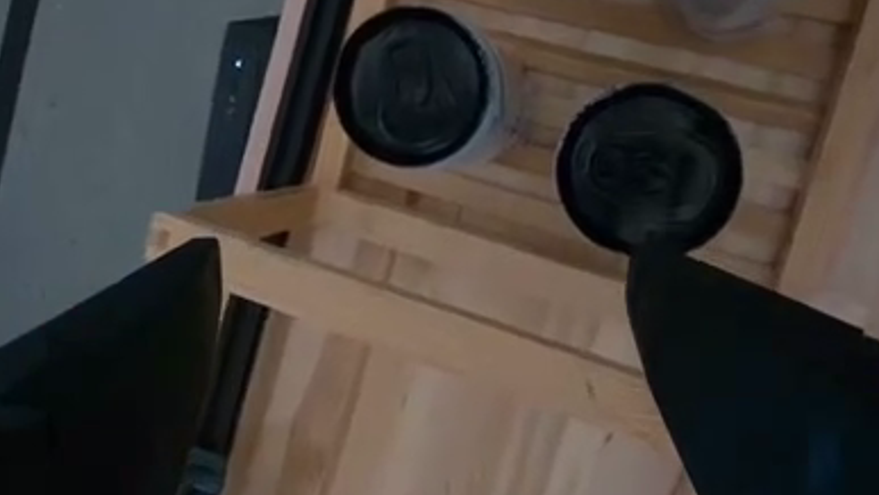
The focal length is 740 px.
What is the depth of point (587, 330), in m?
0.384
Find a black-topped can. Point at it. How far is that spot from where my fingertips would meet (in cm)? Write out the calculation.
Where the fingertips would meet: pixel (445, 283), depth: about 11.0 cm
Black-topped can: pixel (648, 162), depth: about 22.5 cm
Forward = object depth - fingertip depth = 22.5 - 11.0 = 11.5 cm
Right of the fingertips: about 7.3 cm
Down from the fingertips: about -1.7 cm
Straight-line distance = sqrt(forward^2 + right^2 + down^2) = sqrt(11.5^2 + 7.3^2 + (-1.7)^2) = 13.7 cm
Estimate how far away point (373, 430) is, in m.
0.421
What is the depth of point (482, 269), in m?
0.375
